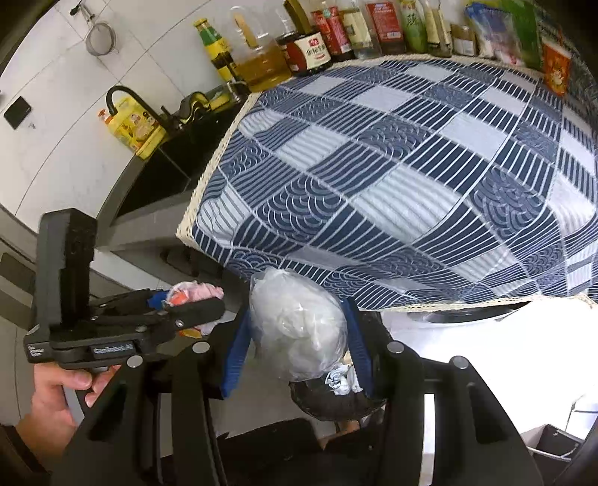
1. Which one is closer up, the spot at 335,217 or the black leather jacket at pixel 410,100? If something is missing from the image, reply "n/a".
n/a
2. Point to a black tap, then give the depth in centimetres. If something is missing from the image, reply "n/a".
144,107, 50.2 centimetres
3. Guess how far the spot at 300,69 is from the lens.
39.9 centimetres.
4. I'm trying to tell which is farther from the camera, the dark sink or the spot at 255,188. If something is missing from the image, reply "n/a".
The dark sink.
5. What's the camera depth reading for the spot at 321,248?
25.2 centimetres.
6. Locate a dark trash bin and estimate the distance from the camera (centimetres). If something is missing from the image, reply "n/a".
329,404, 44.7 centimetres
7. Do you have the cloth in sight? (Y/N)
Y.
